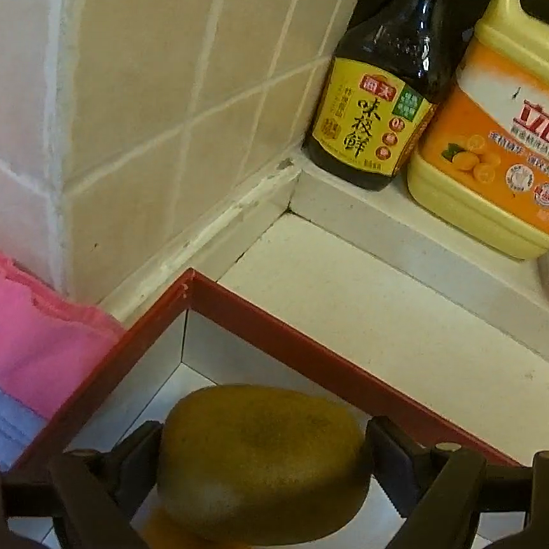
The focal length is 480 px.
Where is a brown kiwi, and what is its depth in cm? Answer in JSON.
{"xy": [258, 460], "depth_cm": 11.8}
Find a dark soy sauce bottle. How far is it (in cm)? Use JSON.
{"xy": [392, 79], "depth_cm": 29.3}
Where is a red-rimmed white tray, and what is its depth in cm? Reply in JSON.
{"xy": [265, 336], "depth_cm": 17.4}
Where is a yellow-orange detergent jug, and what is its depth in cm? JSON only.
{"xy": [532, 123], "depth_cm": 27.9}
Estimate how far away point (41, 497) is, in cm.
8.5
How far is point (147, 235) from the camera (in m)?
0.222
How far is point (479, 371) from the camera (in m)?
0.335
